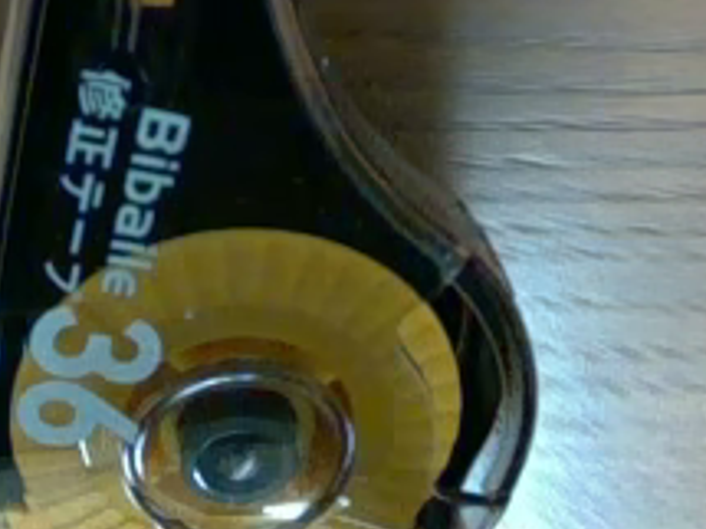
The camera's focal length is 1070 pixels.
> If you stretched a string from the point at (362, 21) straight to the point at (142, 481), how long would it be in centimetres? Answer in JSON.
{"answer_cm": 3.2}
> distance camera the point at (458, 21)
Measure in centimetres. Answer in JSON.
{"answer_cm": 6.9}
> Distance, the point at (356, 340) to the point at (152, 343) in centimetres? Answer in JSON.
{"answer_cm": 1.2}
> How far away from the viewer does the point at (110, 412) sit in centimetres? Answer in JSON.
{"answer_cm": 6.2}
> What's the length of the vector from the point at (110, 412) to the point at (612, 455) in centimetres? Answer in JSON.
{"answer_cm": 4.8}
> Guess how far the point at (612, 455) is from the lens. Measure in centimetres. Answer in JSON.
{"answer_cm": 9.3}
> Would you say the point at (142, 481) sits under 20 centimeters away from the camera? Answer in JSON.
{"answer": true}
